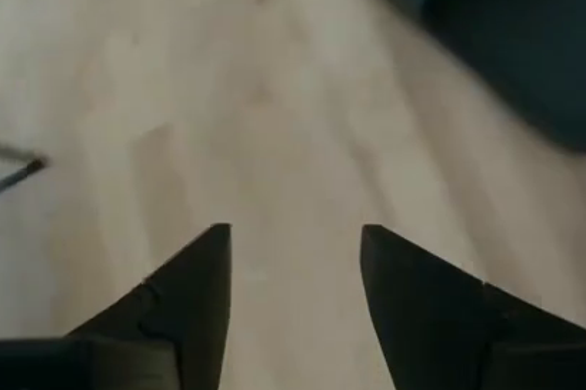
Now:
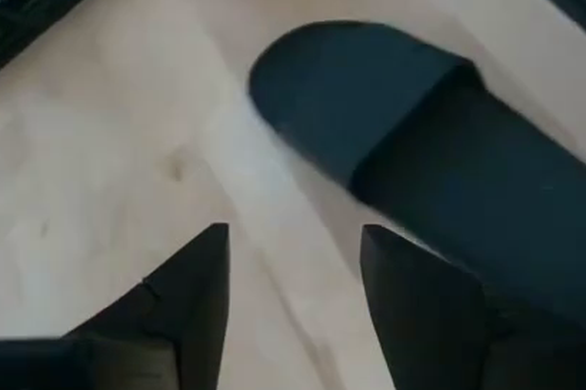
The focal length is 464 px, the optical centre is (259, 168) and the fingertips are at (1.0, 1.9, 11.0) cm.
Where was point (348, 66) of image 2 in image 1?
out of view
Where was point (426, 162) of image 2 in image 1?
[488, 0]
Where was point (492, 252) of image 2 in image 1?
[527, 78]
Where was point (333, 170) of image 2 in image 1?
[405, 1]
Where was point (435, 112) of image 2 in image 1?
out of view
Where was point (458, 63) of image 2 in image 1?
out of view
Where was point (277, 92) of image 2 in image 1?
out of view
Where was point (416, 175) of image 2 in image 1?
[477, 11]
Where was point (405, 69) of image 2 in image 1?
out of view
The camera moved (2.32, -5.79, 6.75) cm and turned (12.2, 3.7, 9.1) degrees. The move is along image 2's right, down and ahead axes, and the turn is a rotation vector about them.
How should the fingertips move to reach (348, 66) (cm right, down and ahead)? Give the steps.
Same point in image 1: out of view, so can't triangulate
Depth ≈ 27.4 cm
Right of the camera = (x - centre x) · depth / focal length = (348 - 259) · 27.4 / 464 = 5.3 cm
Down from the camera = (y - centre y) · depth / focal length = (66 - 168) · 27.4 / 464 = -6.0 cm
Offset = (right, down, depth) - fingertips = (5.3, -6.0, 27.4) - (1.0, 1.9, 11.0) = (4.3, -7.9, 16.4) cm
Between the fingers? no
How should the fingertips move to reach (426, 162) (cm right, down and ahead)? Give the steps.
Same point in image 1: (488, 0)
Lens distortion: small
Without the rotation = (488, 0) rotated by (-12.2, -3.7, -9.1) degrees = (421, 79)
Parallax in y = 79 - 162 = -83 px
Pixels from centre = 79 - 168 = -89 px
Depth = (focal length · move down - pixels from centre · move ahead) / parallax = (464 · (-5.79) - (-89) · 6.75) / (-83) = (-2686.56 - (-600.75)) / (-83) = -2085.81 / (-83) = 25.1 cm
Right of the camera = (x - centre x) · depth / focal length = (426 - 259) · 25.1 / 464 = 9.0 cm
Down from the camera = (y - centre y) · depth / focal length = (162 - 168) · 25.1 / 464 = -0.3 cm
Offset = (right, down, depth) - fingertips = (9.0, -0.3, 25.1) - (1.0, 1.9, 11.0) = (8.0, -2.2, 14.1) cm
Between the fingers? no
